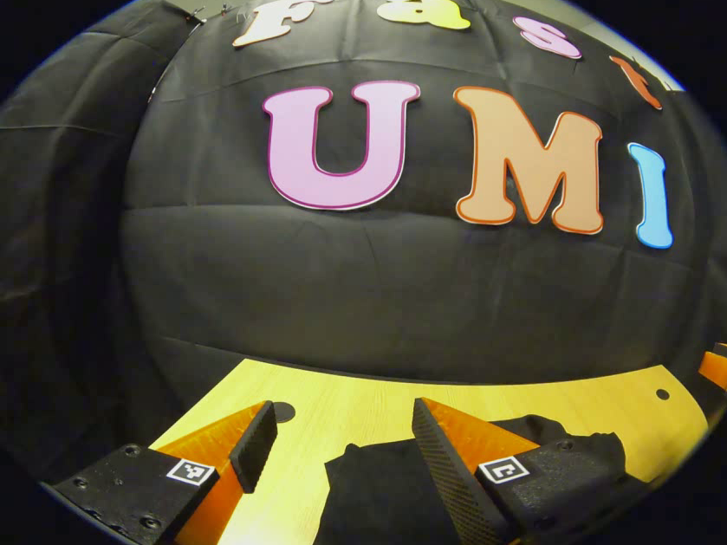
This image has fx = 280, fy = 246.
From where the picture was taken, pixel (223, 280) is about 51.3 cm away.
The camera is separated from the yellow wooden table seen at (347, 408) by 39.7 cm.
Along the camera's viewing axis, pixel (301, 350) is 52.8 cm out.
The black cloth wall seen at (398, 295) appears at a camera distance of 48.0 cm.
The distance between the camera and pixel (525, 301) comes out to 44.7 cm.
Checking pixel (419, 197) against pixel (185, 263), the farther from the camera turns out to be pixel (185, 263).
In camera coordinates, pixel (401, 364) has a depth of 51.4 cm.
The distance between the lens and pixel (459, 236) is 44.0 cm.
